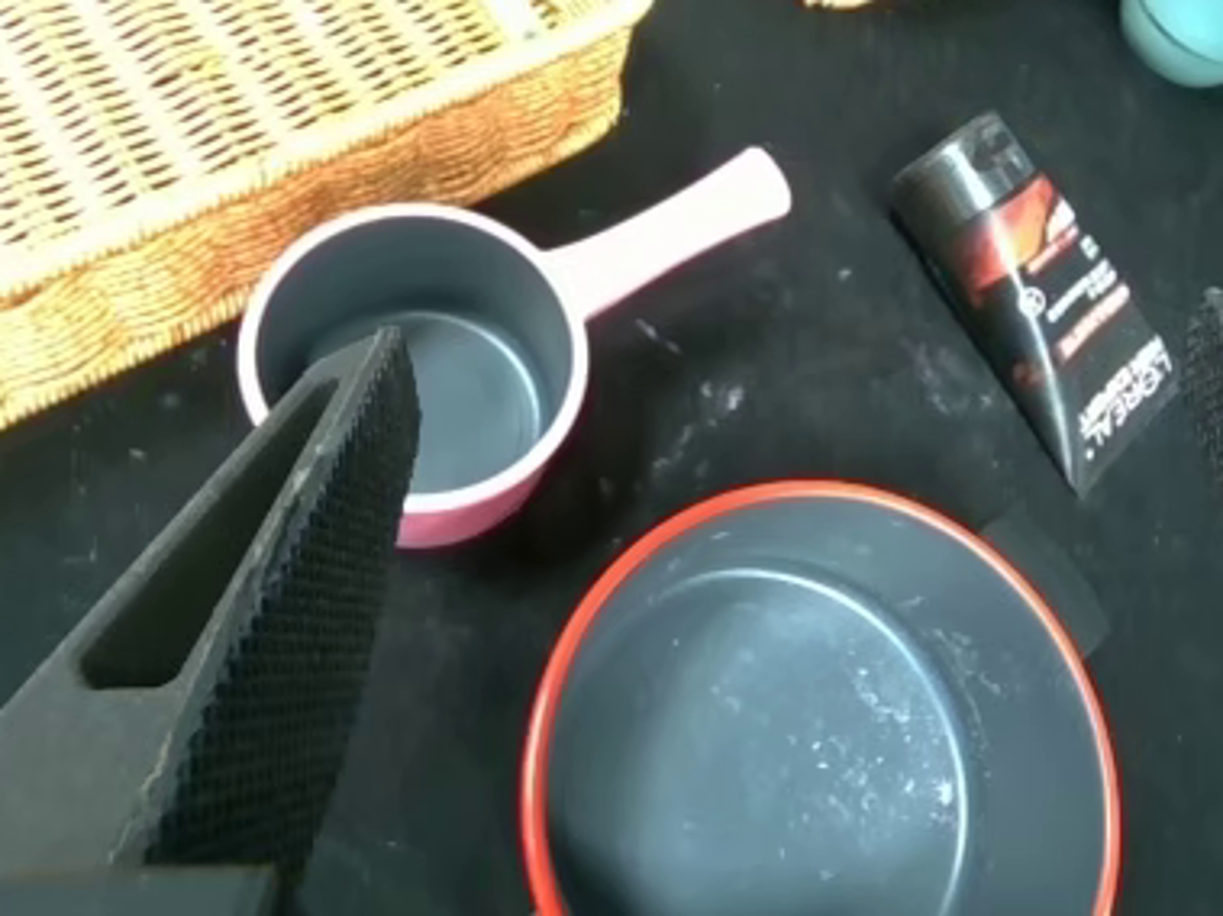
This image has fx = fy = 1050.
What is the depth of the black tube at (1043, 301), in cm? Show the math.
Physical size ≈ 12.7 cm
Edge pixels: (939, 142), (1132, 436)
Size in pixels = √((1132 − 939)² + (436 − 142)²) = 352 px
Distance = focal length × physical size / size in pixels = 1050 × 12.7 / 352 = 37.9 cm
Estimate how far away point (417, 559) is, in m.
0.301
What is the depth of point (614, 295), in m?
0.294
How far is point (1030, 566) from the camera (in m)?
0.293
